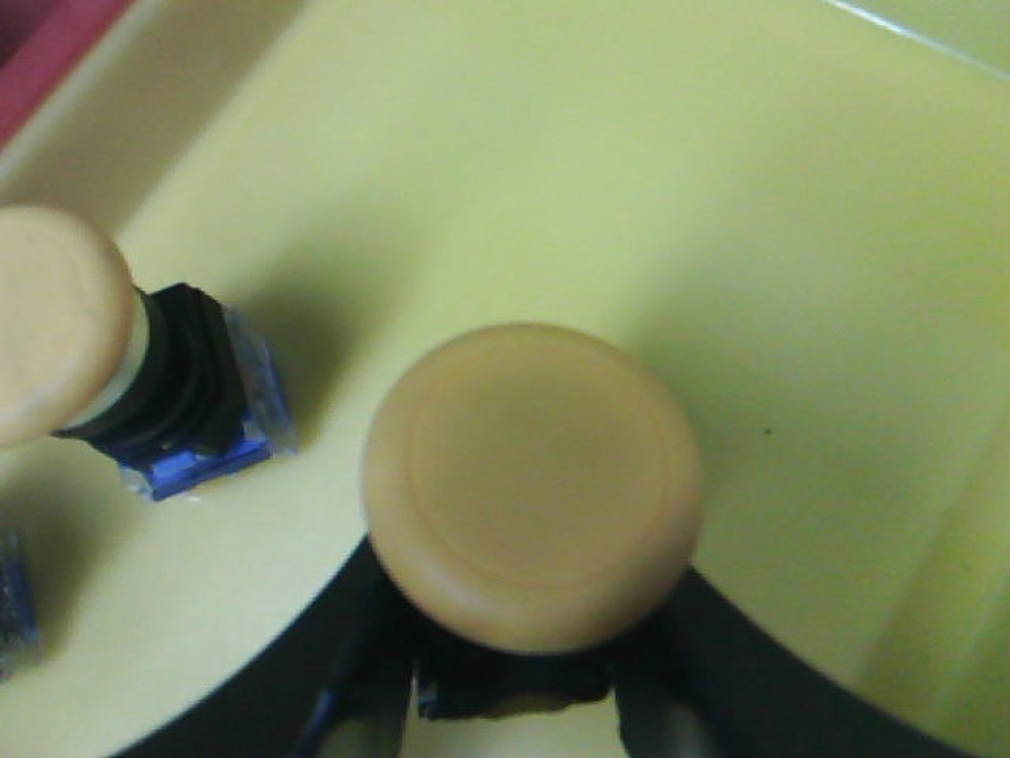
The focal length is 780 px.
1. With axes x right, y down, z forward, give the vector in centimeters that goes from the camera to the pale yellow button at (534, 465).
(0.3, 1.0, 7.6)
